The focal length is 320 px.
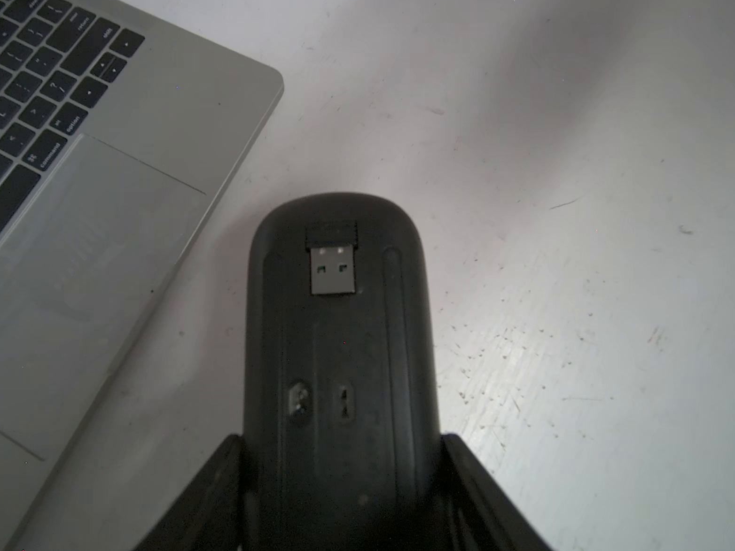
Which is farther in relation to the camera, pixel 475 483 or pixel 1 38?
pixel 1 38

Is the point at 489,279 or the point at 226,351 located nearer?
the point at 226,351

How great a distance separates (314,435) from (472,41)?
0.788ft

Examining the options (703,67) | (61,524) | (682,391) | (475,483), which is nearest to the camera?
(475,483)

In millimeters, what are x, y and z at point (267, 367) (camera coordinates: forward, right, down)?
(81, -26, 22)

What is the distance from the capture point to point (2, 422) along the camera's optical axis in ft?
0.456

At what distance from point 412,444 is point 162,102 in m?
0.218

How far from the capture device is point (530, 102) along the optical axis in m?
0.204

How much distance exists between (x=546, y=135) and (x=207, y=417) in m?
0.241

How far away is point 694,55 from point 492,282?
0.207 meters

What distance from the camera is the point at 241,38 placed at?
0.647ft

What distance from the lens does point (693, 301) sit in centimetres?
18.5

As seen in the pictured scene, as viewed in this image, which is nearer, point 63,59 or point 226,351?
point 226,351

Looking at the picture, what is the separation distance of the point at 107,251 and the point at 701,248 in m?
0.327

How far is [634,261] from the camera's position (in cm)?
18.7

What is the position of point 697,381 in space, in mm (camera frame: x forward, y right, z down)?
(176, 167, 50)

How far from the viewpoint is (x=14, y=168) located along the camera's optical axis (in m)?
0.163

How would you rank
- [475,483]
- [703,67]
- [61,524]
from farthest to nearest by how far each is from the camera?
[703,67]
[61,524]
[475,483]

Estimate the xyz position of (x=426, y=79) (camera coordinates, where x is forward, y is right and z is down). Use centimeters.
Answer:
(20.2, 3.6, -11.7)

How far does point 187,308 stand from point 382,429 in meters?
0.130

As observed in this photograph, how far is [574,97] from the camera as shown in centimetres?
20.7

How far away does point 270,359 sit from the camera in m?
0.081

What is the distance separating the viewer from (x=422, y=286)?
9.1 cm
